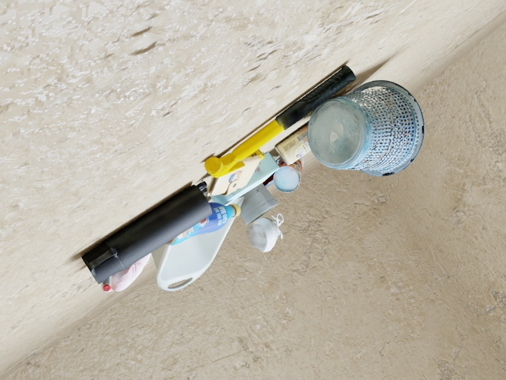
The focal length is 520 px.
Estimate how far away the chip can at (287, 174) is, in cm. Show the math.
Edges: (300, 160), (278, 189)
Real size parallel to the image plane ≈ 9.9 cm
Apparent size = √((300 - 278)² + (189 - 160)²) = 36 px
Distance from the camera = focal length · real size / apparent size = 520 · 9.9 / 36 = 143.0 cm
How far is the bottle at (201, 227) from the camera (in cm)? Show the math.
Edges: (169, 244), (239, 206)
Real size parallel to the image plane ≈ 17.1 cm
Apparent size = √((239 - 169)² + (244 - 206)²) = 80 px
Distance from the camera = focal length · real size / apparent size = 520 · 17.1 / 80 = 111.2 cm
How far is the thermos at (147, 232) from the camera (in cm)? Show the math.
Edges: (87, 266), (206, 190)
Real size parallel to the image plane ≈ 25.8 cm
Apparent size = √((206 - 87)² + (266 - 190)²) = 141 px
Distance from the camera = focal length · real size / apparent size = 520 · 25.8 / 141 = 95.1 cm
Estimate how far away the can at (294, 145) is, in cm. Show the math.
Edges: (275, 149), (307, 126)
Real size parallel to the image plane ≈ 9.6 cm
Apparent size = √((307 - 275)² + (149 - 126)²) = 39 px
Distance from the camera = focal length · real size / apparent size = 520 · 9.6 / 39 = 128.0 cm
